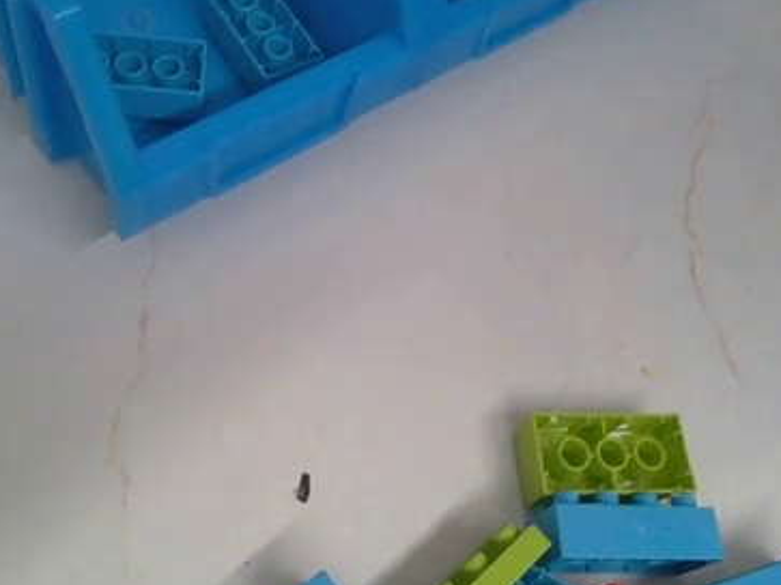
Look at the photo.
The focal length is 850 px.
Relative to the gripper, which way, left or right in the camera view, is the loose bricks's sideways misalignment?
right

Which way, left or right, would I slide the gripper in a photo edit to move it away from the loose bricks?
left

